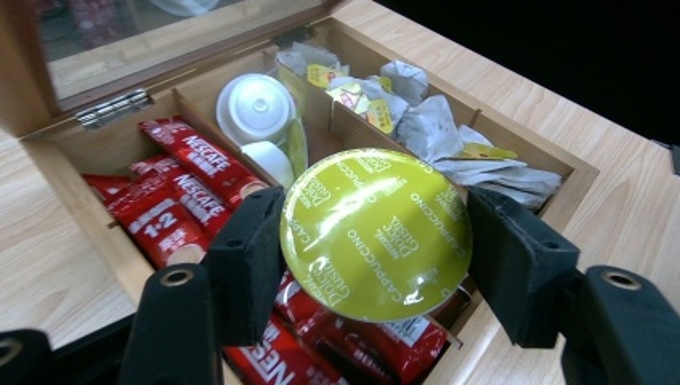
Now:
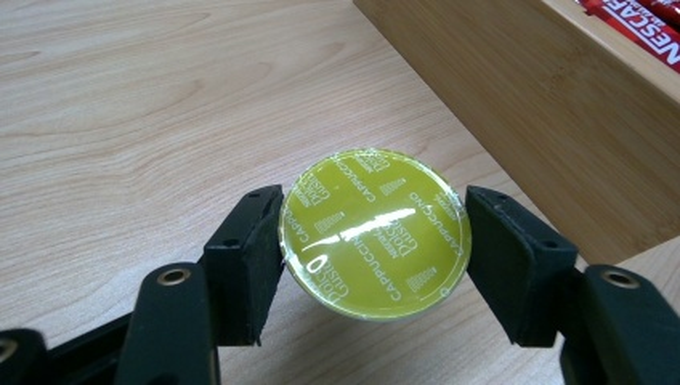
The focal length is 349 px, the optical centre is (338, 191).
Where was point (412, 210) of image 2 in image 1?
moved
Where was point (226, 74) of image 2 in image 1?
out of view
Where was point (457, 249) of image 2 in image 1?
moved
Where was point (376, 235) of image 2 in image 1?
moved
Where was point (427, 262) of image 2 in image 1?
moved
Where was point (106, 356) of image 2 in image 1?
on the gripper
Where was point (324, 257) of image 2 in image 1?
moved
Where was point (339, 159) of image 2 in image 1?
moved
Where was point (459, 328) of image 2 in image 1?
out of view
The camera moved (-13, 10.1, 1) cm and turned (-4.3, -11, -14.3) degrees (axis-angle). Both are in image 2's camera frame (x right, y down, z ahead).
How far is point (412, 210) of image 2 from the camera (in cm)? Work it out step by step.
Same point in image 1: it moved, so can't triangulate
Depth ≈ 8.5 cm
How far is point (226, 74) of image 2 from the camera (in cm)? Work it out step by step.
Same point in image 1: out of view, so can't triangulate
Depth ≈ 20.1 cm
